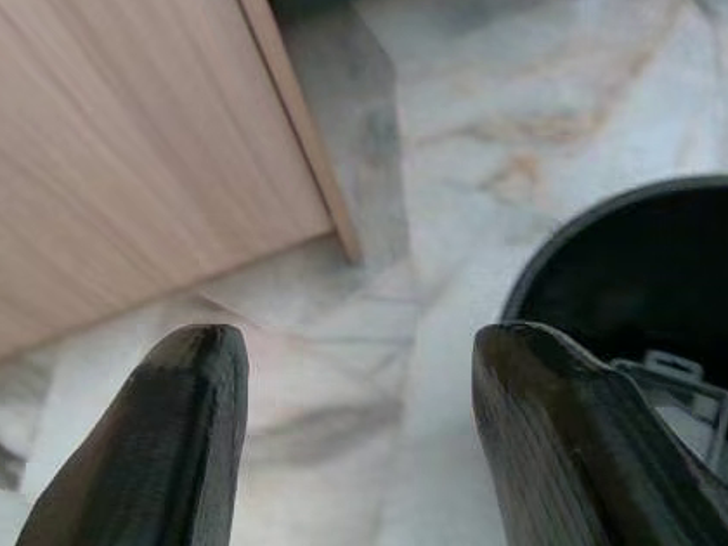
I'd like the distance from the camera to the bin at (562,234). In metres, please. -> The camera is 0.467 m from the bin at (562,234).
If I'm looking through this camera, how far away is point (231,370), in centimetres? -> I'd estimate 8.7 cm.
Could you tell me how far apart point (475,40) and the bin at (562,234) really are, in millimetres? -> 501 mm
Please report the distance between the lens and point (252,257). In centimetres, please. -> Looks like 72.0 cm.
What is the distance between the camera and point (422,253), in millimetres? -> Somewhere near 790 mm.
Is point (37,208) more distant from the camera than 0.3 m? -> yes
